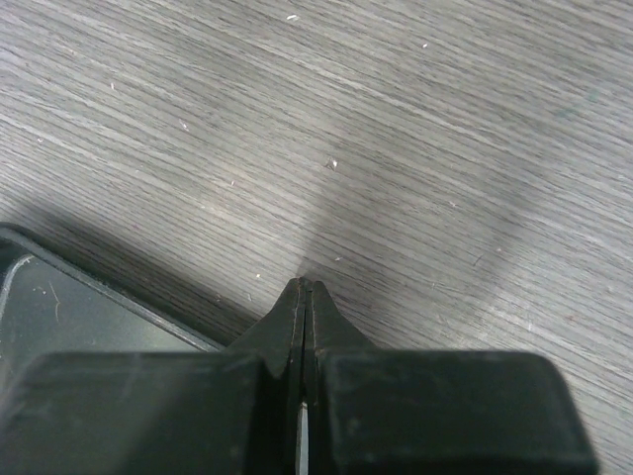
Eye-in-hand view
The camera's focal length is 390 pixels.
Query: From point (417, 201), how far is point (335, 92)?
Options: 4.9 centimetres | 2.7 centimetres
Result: 4.9 centimetres
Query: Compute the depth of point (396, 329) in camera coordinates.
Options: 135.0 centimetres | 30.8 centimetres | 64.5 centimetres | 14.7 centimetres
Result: 14.7 centimetres
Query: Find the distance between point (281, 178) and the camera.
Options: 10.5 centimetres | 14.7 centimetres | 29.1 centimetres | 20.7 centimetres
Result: 14.7 centimetres
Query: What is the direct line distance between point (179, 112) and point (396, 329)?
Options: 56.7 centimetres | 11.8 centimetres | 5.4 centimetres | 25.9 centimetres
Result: 11.8 centimetres
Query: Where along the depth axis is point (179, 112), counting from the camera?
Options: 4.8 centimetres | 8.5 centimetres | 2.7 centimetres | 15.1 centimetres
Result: 15.1 centimetres
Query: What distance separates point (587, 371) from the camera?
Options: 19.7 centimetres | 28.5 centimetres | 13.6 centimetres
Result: 13.6 centimetres
